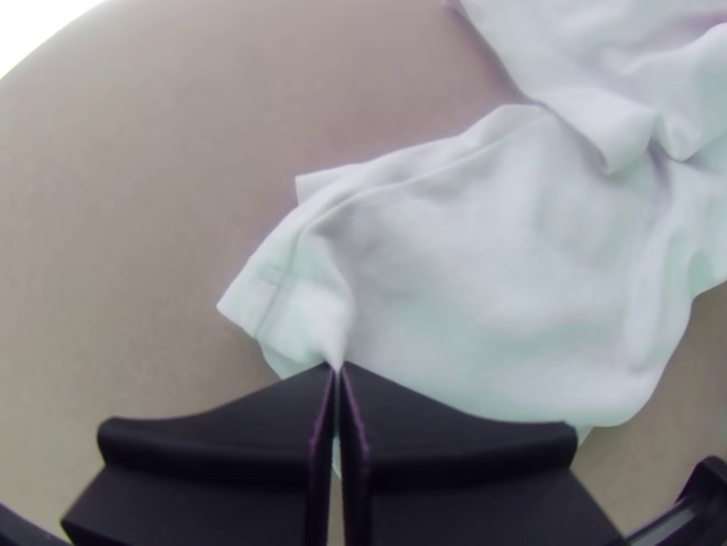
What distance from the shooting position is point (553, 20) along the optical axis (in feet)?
0.580

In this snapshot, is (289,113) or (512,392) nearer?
(512,392)

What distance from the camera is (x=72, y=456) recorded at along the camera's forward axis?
11.8cm

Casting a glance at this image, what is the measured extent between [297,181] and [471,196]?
0.079 meters

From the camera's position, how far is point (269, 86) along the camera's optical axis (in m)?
0.161

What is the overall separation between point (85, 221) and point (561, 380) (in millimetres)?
249

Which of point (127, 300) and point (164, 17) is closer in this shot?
point (127, 300)

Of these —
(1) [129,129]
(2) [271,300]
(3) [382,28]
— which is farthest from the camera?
(3) [382,28]

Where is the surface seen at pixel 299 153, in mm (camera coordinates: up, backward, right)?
(58, -158, -30)

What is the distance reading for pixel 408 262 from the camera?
0.136 m

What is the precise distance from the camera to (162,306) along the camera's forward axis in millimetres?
139

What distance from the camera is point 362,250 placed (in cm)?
13.3

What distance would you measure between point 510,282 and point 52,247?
23.1cm

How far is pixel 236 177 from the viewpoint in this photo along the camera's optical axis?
5.99 inches

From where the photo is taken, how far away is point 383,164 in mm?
144

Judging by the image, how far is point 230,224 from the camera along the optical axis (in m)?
0.149

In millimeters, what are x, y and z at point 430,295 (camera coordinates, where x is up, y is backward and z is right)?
(-9, -136, 27)

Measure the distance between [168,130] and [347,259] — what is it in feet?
0.390

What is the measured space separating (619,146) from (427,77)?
0.387ft

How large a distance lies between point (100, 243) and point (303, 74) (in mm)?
139

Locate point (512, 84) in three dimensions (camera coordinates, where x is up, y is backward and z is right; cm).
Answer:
(12.1, -18.7, 9.8)

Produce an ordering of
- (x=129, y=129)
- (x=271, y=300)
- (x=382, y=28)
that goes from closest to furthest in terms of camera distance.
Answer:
(x=271, y=300)
(x=129, y=129)
(x=382, y=28)

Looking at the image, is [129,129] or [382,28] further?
[382,28]
